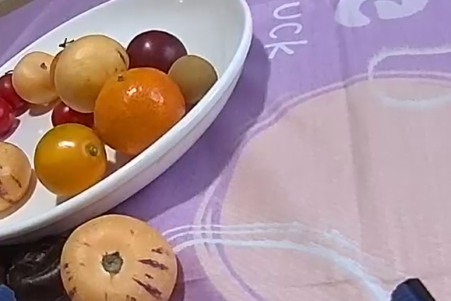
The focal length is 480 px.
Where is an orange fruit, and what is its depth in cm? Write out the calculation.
Position in the image: (141, 104)
Opposite edges: (100, 136), (170, 78)
Size in the image = sqrt((170 - 100)^2 + (136 - 78)^2) = 91 px
Real size ≈ 4.7 cm
Distance from the camera = focal length * real size / size in the image = 480 * 4.7 / 91 = 24.8 cm
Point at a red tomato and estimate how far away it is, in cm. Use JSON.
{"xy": [3, 90], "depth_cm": 36.9}
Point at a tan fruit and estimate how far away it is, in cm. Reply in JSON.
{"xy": [120, 269], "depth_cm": 18.2}
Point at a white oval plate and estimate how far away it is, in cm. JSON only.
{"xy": [206, 15], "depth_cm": 33.4}
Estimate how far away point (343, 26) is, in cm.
29.9
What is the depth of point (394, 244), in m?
0.172
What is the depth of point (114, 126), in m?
0.243
